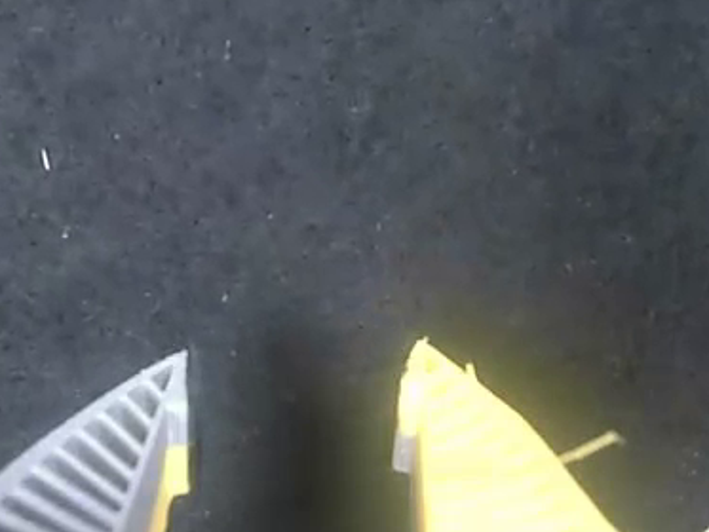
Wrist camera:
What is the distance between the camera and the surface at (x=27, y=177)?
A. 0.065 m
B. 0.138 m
B.
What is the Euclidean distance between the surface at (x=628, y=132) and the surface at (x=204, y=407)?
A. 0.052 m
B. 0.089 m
B.
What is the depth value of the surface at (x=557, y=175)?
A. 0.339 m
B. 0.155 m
B.
